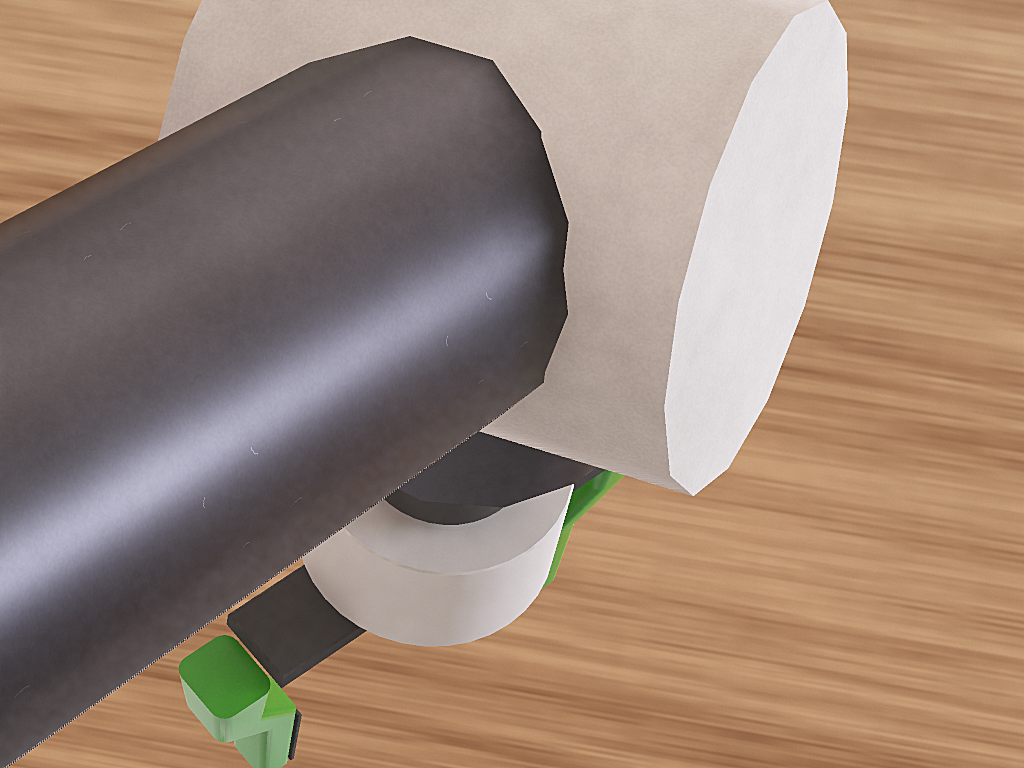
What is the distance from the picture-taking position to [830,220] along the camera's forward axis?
138.7 centimetres

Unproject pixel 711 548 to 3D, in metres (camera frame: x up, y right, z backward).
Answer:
(-0.064, 0.078, -1.505)

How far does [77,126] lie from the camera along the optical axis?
1.439 m

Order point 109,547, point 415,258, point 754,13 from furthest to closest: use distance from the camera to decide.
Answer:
point 754,13 → point 415,258 → point 109,547

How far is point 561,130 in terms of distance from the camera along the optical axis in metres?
0.764

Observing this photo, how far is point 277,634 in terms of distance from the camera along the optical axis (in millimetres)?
931

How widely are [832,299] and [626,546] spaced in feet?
0.520

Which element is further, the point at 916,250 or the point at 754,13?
the point at 916,250

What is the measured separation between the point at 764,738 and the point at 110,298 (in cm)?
93.6

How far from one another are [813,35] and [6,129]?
2.293ft

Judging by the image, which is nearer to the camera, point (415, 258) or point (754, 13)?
point (415, 258)

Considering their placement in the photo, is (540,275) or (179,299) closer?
(179,299)

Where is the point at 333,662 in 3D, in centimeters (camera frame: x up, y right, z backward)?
(-11.5, -7.4, -159.6)

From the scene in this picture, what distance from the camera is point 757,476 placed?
147.5cm

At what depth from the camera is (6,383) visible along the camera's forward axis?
0.632 metres

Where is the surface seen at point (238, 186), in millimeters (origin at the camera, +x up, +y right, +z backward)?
(36, -50, -704)

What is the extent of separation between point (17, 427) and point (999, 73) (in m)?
0.753

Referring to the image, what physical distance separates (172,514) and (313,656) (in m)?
0.282

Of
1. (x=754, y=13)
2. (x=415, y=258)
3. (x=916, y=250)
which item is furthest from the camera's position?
(x=916, y=250)

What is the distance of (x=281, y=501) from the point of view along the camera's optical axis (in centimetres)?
68.1

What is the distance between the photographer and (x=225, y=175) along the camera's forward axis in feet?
2.321

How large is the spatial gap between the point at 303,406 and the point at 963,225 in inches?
28.40

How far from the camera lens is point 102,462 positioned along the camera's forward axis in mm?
638
